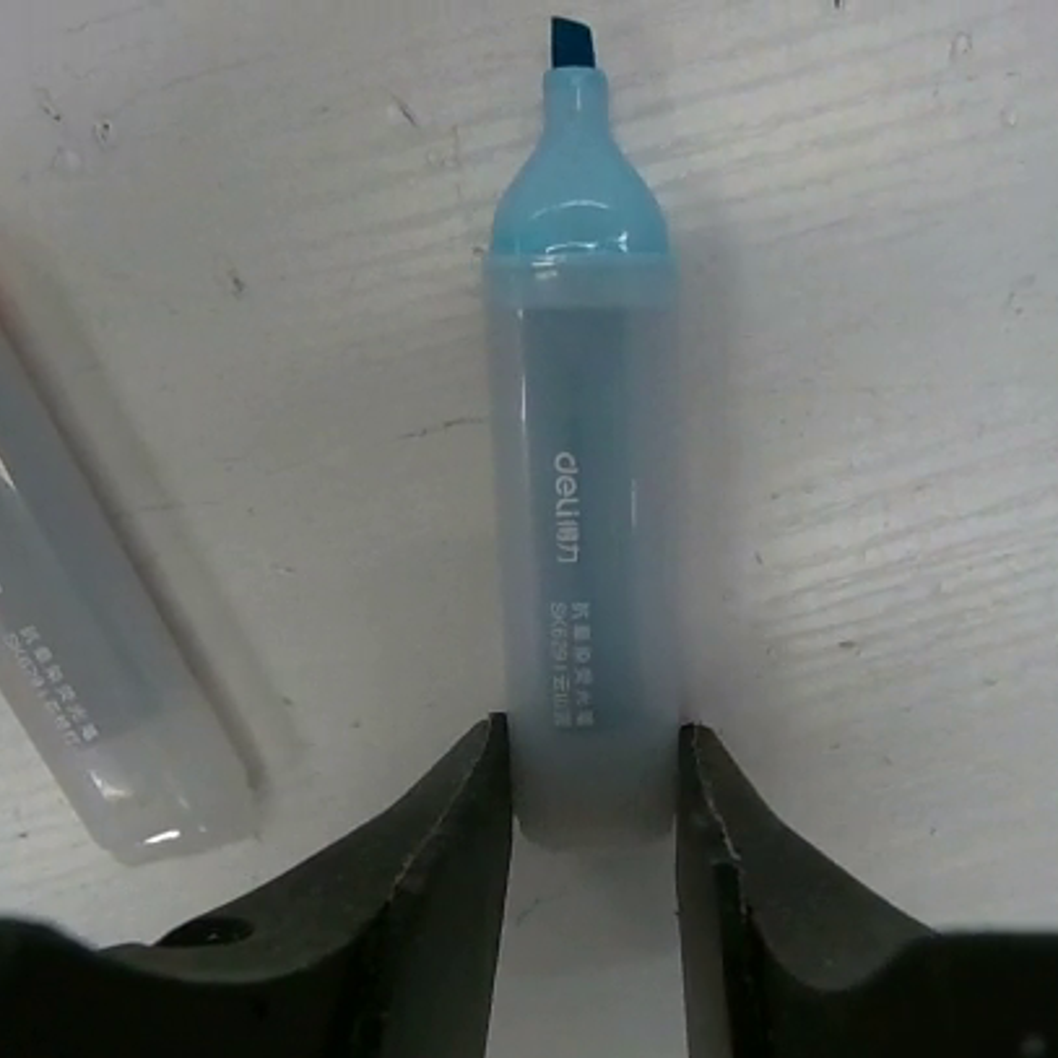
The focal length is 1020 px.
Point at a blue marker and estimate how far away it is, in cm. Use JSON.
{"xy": [578, 271], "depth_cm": 11.8}
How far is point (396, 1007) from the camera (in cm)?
7.8
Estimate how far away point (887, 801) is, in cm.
15.2
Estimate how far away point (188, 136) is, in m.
0.125
